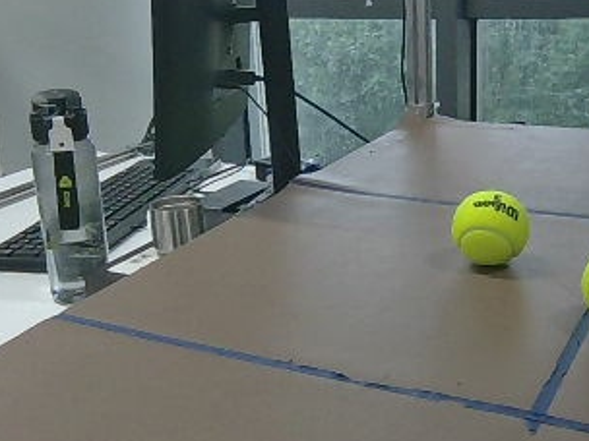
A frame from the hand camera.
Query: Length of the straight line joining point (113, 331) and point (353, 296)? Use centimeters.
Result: Close to 19.7 cm.
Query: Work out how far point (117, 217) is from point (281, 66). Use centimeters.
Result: Roughly 31.7 cm.
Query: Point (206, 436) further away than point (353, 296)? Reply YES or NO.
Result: NO.
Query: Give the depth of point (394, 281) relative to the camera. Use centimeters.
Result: It's about 78.0 cm away.
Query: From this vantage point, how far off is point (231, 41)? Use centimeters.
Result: 122.9 cm, roughly.
